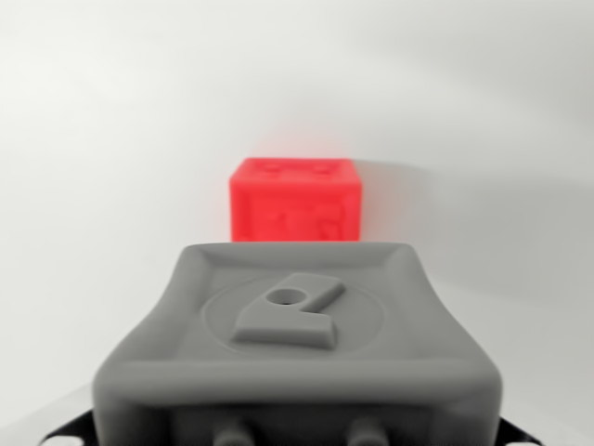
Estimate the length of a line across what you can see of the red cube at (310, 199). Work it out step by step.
Actual size ≈ 5.2 cm
Opposite edges: (231, 199), (360, 199)
Size in pixels = 360 - 231 = 129 px
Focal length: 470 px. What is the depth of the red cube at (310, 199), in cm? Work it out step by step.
Distance from the camera = focal length × actual size / size in pixels = 470 × 5.2 / 129 = 18.9 cm
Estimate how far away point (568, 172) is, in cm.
23.6
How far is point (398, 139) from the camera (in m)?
0.232
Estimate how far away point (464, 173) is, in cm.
23.7
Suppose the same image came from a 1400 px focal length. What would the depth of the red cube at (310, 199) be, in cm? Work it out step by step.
Distance from the camera = focal length × actual size / size in pixels = 1400 × 5.2 / 129 = 56.4 cm
